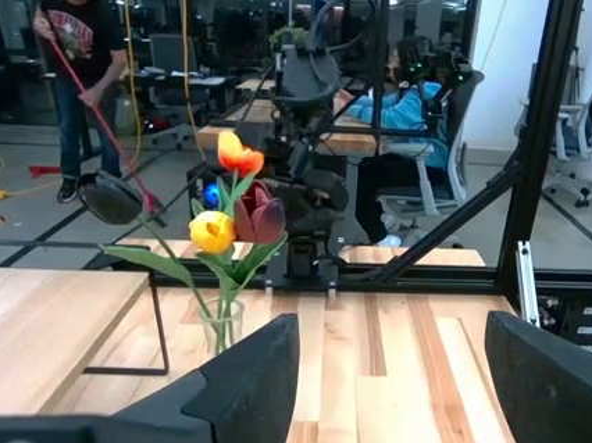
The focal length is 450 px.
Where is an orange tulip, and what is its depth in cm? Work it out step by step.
Location: (239, 159)
Endpoints: (218, 142), (257, 171)
Size in pixels = √((257 − 218)² + (171 − 142)²) = 49 px
Actual size ≈ 5.1 cm
Distance = focal length × actual size / size in pixels = 450 × 5.1 / 49 = 46.8 cm
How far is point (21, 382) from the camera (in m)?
0.354
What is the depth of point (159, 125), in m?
4.143
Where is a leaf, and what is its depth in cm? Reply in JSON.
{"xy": [138, 256], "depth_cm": 36.5}
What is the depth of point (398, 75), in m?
2.168
